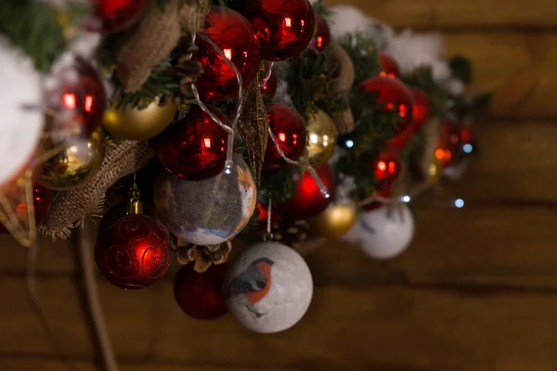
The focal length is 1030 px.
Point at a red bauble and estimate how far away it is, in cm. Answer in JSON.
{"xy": [231, 48], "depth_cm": 83.7}
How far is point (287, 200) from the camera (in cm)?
105.3
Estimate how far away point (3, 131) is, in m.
0.67
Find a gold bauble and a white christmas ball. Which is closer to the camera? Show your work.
Gold bauble: pixel (139, 121), depth ≈ 80.1 cm
White christmas ball: pixel (268, 287), depth ≈ 102.0 cm
Compare the depths: 80.1 < 102.0
Closer: gold bauble
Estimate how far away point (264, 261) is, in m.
1.03
